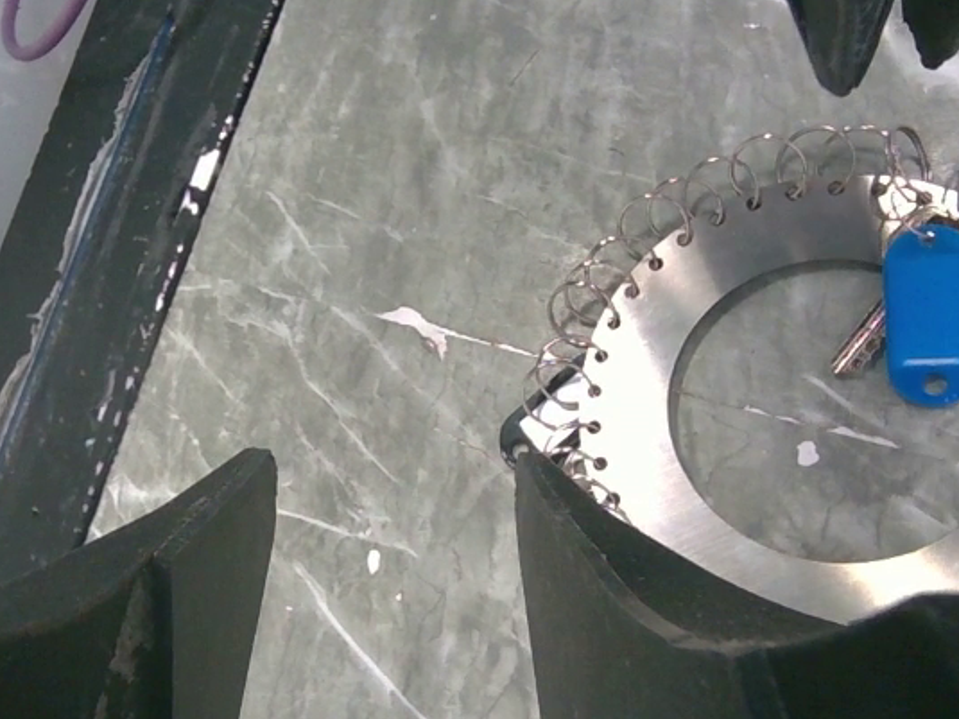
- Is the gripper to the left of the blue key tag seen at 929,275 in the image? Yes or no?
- Yes
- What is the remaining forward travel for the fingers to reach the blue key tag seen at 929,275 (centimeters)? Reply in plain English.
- In the gripper's forward direction, the gap from the tips to the blue key tag seen at 929,275 measures 7.3 centimeters.
